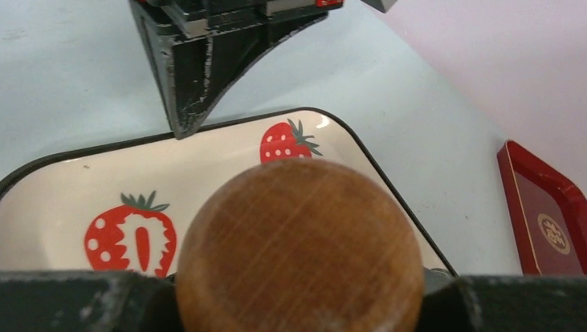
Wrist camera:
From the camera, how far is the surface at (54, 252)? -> 7 in
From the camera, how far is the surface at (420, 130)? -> 16 in
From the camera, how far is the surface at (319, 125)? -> 13 in
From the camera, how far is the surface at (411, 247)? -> 3 in
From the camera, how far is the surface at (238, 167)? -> 10 in
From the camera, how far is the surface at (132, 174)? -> 9 in
